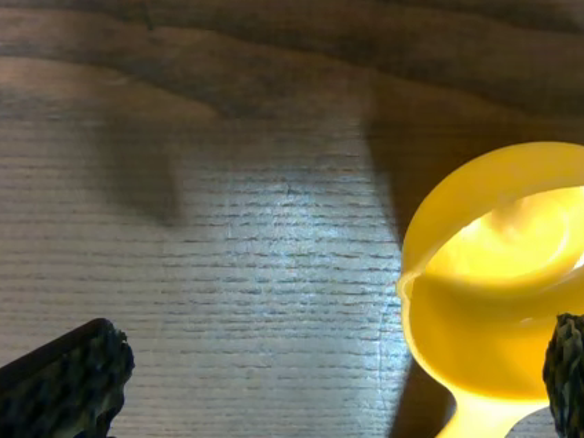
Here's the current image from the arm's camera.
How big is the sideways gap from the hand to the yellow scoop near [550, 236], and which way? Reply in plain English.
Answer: It comes to 5.6 centimeters to the right.
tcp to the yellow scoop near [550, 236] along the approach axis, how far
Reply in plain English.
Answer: About 3.0 centimeters.
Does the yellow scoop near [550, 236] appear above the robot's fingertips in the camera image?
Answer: Yes.
